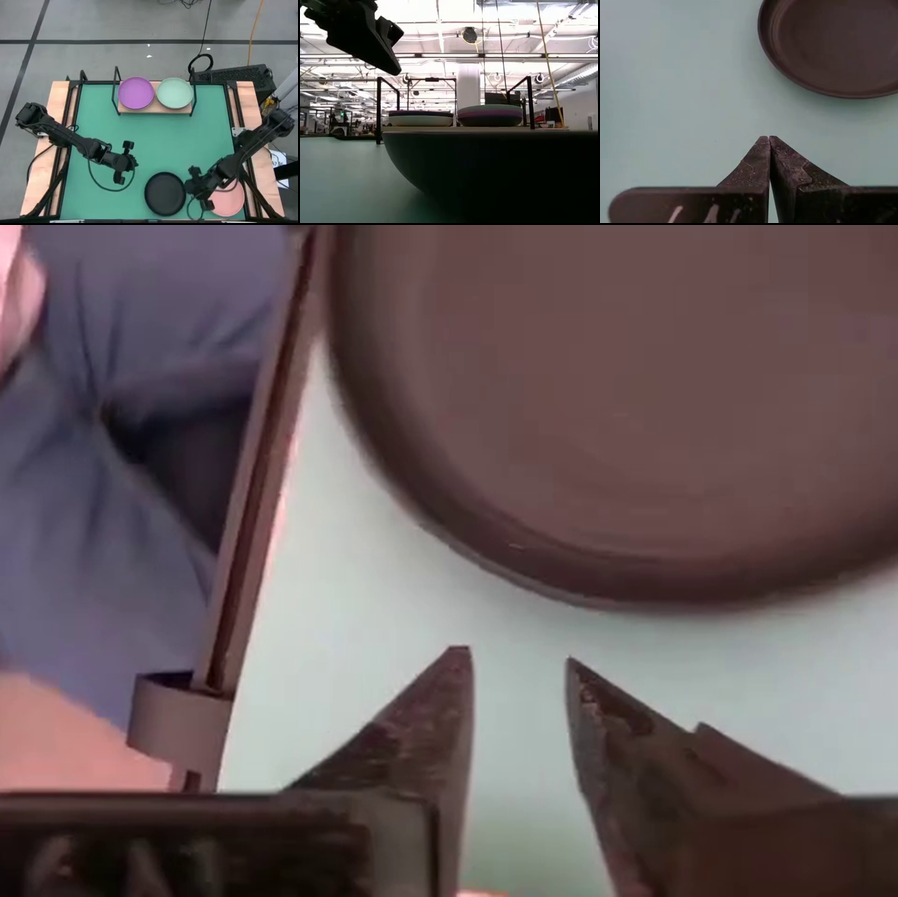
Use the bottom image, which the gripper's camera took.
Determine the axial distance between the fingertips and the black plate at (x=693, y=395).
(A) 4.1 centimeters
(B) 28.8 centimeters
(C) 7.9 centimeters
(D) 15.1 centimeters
C
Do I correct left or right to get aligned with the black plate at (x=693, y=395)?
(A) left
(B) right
B
